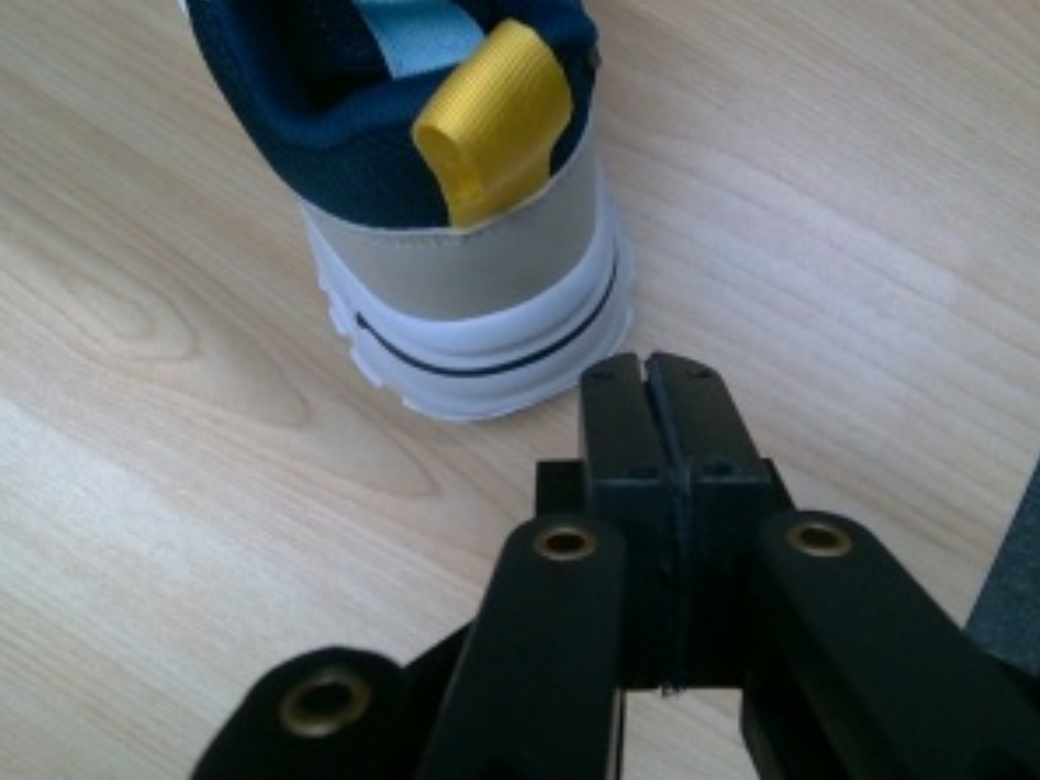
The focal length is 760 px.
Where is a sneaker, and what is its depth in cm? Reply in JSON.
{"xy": [404, 54], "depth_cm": 16.1}
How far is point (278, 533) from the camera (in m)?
0.200
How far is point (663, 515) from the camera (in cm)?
8.5
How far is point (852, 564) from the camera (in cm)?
7.2
